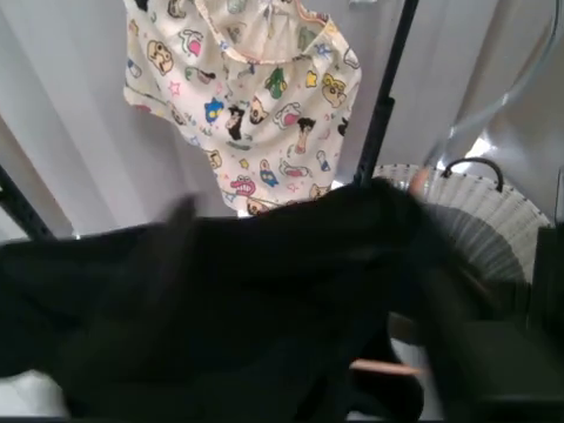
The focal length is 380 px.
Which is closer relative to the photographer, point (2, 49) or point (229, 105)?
point (229, 105)

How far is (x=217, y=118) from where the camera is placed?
26.97 inches

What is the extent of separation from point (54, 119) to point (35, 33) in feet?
0.752

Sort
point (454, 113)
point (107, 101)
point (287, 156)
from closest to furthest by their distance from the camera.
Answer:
point (287, 156)
point (107, 101)
point (454, 113)

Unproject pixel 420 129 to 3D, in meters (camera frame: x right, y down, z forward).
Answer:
(0.501, -0.298, 1.439)

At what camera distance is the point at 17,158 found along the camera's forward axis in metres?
1.010

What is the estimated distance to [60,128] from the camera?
0.993m

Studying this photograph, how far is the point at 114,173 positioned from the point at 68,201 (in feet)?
0.629

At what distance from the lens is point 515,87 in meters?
1.479

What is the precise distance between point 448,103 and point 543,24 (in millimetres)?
345

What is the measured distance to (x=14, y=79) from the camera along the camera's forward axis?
0.863 metres

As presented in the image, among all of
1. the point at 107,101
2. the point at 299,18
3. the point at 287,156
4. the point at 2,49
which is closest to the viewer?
the point at 299,18

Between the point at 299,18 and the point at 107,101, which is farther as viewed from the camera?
the point at 107,101

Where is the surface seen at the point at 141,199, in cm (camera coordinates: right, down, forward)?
(-48.5, -4.1, 128.9)

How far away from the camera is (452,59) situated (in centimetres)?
123.2

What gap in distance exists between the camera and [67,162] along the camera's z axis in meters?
1.086

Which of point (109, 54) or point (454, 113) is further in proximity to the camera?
point (454, 113)

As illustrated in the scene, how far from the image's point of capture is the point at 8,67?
0.838 m

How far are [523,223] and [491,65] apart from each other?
58.7cm

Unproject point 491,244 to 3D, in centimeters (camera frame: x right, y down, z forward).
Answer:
(60.3, 9.8, 114.5)

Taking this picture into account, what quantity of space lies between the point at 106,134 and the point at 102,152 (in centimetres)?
6.7

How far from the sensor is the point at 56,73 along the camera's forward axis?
88.4 centimetres

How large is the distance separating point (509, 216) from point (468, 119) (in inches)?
22.20
